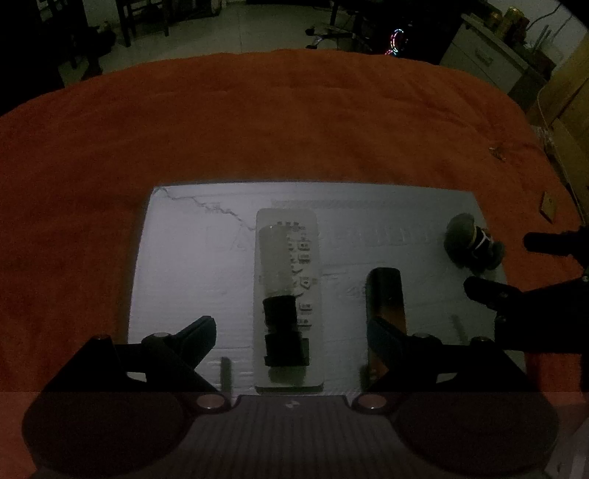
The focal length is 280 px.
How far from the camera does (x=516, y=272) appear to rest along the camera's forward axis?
10.90 inches

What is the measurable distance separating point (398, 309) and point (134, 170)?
30.6cm

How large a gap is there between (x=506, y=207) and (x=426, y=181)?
0.539 ft

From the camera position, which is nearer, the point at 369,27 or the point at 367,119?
the point at 367,119

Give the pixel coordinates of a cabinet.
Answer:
(490, 63)

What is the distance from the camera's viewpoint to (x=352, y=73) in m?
0.402

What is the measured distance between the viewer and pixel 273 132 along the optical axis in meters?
0.312

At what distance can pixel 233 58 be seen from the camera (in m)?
0.388

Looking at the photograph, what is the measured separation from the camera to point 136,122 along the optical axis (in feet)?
0.994

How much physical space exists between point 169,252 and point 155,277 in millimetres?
23

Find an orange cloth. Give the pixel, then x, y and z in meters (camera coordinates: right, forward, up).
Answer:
(295, 122), at (0.006, 0.324, 0.175)

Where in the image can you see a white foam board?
[184, 258]

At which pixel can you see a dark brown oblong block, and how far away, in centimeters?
[385,291], 18.7 centimeters

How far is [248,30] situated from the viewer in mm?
1444

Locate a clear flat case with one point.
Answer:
(287, 258)

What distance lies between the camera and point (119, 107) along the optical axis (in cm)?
31.5

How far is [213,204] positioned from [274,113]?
0.591 feet

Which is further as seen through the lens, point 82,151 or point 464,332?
point 82,151

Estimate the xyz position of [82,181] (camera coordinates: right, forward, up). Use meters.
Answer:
(-0.257, 0.257, 0.094)

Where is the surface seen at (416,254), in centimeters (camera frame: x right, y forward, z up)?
(11.3, 22.7, 0.2)

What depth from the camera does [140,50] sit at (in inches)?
51.00
